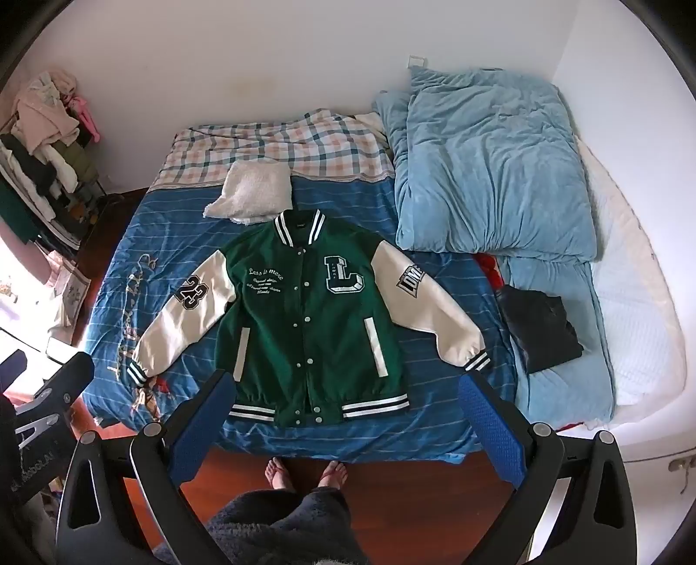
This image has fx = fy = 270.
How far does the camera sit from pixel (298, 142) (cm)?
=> Looks like 102.2 cm.
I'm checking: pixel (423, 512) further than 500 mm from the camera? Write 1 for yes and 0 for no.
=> 1
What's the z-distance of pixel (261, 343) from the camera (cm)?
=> I'd say 65.7 cm.
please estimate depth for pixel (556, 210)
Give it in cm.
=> I'd estimate 64.3 cm.
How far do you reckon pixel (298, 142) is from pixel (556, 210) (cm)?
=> It comes to 104.8 cm.
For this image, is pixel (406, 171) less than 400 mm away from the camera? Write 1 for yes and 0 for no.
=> 0
